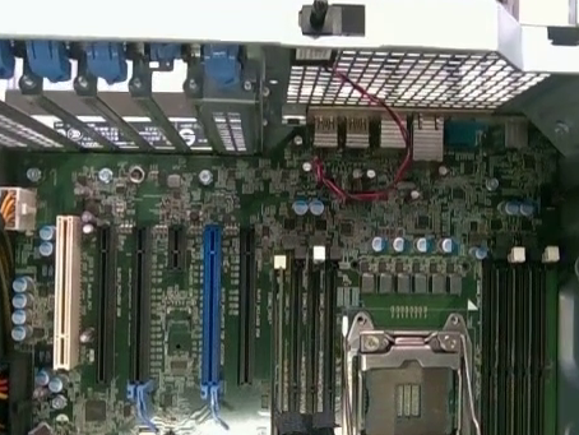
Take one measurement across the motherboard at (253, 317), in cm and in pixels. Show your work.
Real span ≈ 27.8 cm
Edge pixels: (16, 340), (491, 295)
Apparent span = √((491 − 16)² + (340 − 295)²) = 477 px
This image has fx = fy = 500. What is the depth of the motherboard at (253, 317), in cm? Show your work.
Depth = focal length × real span / apparent span = 500 × 27.8 / 477 = 29.1 cm
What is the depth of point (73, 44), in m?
0.18
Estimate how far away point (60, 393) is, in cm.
29.4
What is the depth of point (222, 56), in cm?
17.5
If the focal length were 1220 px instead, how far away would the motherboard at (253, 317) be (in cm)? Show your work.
Depth = focal length × real span / apparent span = 1220 × 27.8 / 477 = 71.1 cm
